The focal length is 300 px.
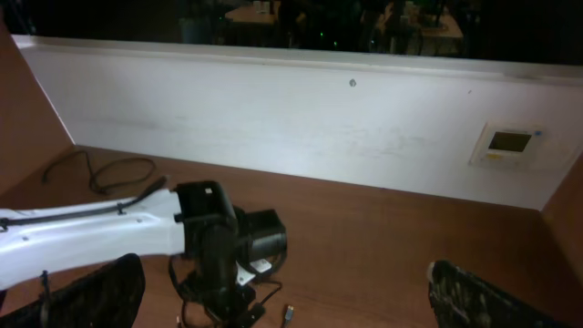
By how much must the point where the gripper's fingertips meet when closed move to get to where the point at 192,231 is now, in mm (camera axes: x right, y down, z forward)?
(-105, 40, 227)

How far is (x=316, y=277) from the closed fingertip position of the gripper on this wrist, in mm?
643

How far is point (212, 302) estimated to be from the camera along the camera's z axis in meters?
0.416

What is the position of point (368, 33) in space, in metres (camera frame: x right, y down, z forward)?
(0.206, -0.334, 0.758)

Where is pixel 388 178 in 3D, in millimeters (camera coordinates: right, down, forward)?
(306, 46, 907)

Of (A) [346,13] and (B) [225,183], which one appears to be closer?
(A) [346,13]

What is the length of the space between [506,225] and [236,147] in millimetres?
821

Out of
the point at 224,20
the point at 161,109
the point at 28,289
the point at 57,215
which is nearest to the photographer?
the point at 57,215

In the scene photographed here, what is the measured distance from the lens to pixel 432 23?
69.0cm

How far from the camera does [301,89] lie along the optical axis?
2.617 ft

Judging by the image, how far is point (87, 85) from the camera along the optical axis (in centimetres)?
96.1

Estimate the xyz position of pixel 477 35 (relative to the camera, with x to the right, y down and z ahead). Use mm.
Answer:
(440, -296, 682)

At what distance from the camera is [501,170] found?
2.624 feet

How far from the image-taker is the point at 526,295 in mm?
650

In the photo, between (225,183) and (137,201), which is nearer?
(137,201)

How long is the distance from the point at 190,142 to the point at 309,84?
46.9 centimetres

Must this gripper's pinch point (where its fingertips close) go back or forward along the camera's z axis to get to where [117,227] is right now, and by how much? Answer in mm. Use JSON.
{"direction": "forward", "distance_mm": 201}

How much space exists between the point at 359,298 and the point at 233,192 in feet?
1.553

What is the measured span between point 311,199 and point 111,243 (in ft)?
2.149

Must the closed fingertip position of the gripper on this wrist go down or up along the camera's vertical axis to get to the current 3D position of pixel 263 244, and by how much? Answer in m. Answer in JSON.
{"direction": "down", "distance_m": 0.074}

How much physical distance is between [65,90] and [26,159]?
267 mm

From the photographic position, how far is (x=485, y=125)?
2.418 feet

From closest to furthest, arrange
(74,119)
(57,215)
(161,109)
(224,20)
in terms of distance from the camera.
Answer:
(57,215) < (224,20) < (161,109) < (74,119)

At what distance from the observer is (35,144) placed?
100.9 cm

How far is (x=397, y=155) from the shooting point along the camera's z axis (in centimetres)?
85.0

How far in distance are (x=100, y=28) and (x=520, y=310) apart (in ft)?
3.966
